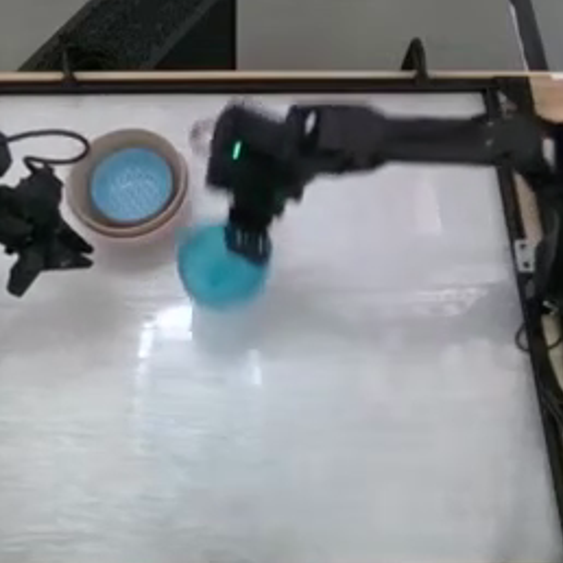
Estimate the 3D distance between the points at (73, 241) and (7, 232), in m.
0.095
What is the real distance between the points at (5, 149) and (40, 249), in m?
0.121
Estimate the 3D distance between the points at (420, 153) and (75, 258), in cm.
44.0
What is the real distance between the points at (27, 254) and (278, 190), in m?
0.297
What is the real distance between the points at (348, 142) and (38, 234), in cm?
38.1
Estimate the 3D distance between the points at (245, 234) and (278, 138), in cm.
12.8
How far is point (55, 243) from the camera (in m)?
0.841
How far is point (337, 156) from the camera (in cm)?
72.4
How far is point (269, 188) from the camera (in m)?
0.825
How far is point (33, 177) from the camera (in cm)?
83.3
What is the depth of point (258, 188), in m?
0.837
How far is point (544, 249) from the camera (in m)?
0.910
